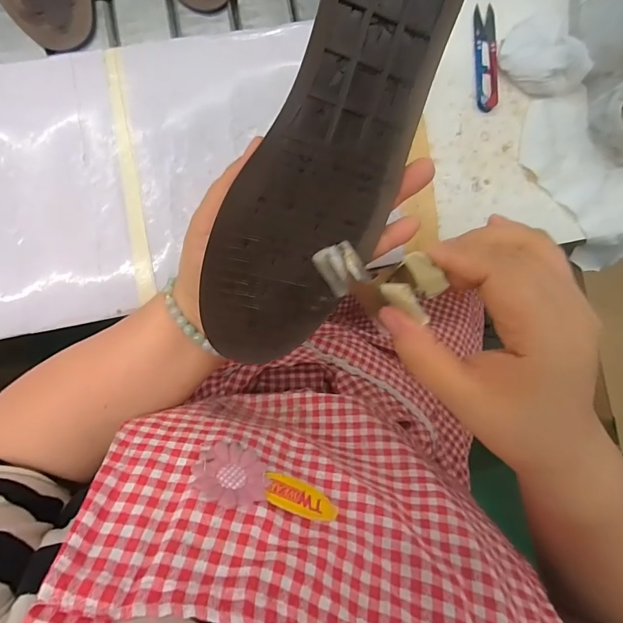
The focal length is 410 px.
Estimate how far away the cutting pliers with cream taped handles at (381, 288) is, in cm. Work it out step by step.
Edges: (313, 264), (449, 283)
Real size ≈ 7.5 cm
Apparent size = √((449 - 313)² + (283 - 264)²) = 137 px
Distance = focal length · real size / apparent size = 410 · 7.5 / 137 = 22.4 cm
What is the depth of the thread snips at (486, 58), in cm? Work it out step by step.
Edges: (478, 5), (483, 113)
Real size ≈ 10.3 cm
Apparent size = √((483 - 478)² + (113 - 5)²) = 108 px
Distance = focal length · real size / apparent size = 410 · 10.3 / 108 = 39.1 cm
